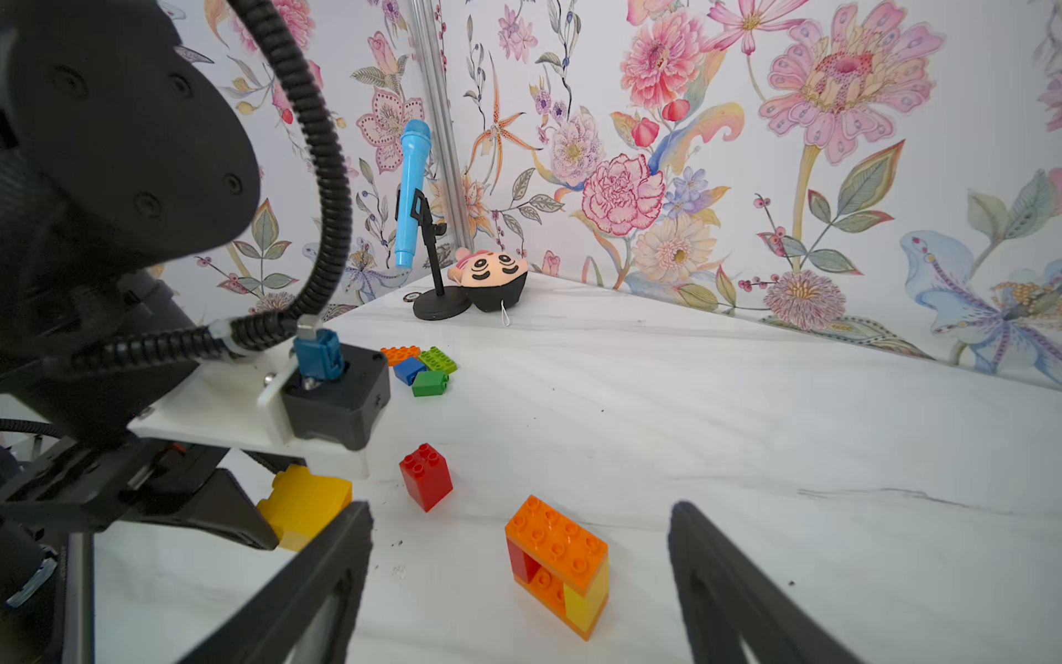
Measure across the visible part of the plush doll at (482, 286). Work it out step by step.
Physical span ≈ 9.1 cm
Edge pixels: (476, 305), (495, 252)
Apparent span = sqrt((495 - 476)^2 + (305 - 252)^2) = 56 px
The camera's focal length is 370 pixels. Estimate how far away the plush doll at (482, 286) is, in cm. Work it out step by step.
Depth = focal length * physical span / apparent span = 370 * 9.1 / 56 = 60.1 cm
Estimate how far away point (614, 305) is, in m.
0.637
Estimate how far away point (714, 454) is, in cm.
35.7
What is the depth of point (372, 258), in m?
0.823
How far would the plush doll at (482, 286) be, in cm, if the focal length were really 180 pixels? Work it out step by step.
Depth = focal length * physical span / apparent span = 180 * 9.1 / 56 = 29.2 cm
